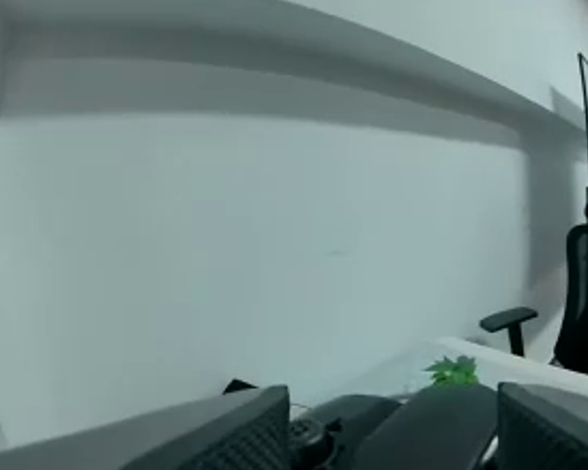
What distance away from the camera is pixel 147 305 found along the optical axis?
0.534 meters

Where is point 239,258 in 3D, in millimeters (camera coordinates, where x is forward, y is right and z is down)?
(606, -99, 42)

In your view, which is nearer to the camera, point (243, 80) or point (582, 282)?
point (243, 80)

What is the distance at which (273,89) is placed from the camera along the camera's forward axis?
0.623 m

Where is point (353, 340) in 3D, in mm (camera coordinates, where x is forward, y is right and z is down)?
(727, 129, 246)

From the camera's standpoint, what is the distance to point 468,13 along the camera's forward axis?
0.693 m

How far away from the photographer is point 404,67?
71.8cm

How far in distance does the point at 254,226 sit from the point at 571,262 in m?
1.126

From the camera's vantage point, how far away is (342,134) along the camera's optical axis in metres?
0.702

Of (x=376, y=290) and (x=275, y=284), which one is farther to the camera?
(x=376, y=290)

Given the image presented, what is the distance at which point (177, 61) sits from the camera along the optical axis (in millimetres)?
537

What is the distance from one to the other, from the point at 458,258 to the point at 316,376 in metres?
0.575

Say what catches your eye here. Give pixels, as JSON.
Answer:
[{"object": "black handle", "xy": [430, 453]}]

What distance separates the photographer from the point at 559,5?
117.4 centimetres

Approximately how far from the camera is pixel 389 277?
2.559 ft

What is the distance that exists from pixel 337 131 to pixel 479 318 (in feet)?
2.699

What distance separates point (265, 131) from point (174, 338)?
40.0cm
